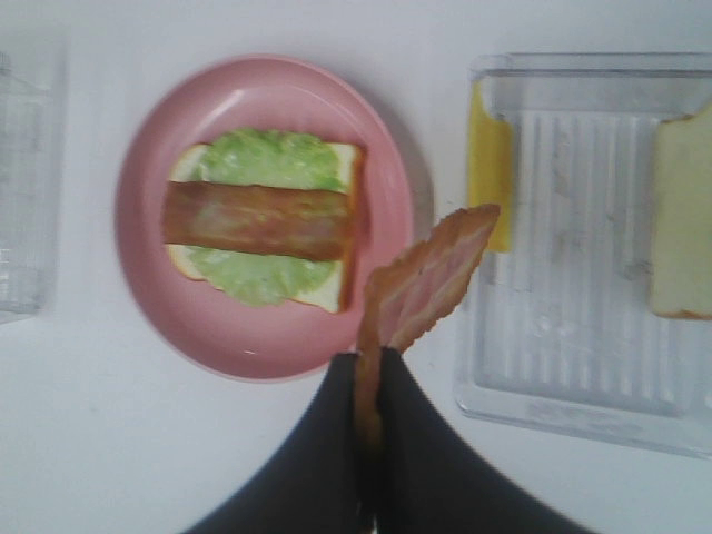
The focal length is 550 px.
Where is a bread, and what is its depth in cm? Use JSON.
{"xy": [681, 288], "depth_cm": 29.3}
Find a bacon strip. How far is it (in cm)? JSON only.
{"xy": [256, 219], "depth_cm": 34.6}
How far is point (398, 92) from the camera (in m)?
0.365
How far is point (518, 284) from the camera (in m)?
0.340
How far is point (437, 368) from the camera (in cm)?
35.5
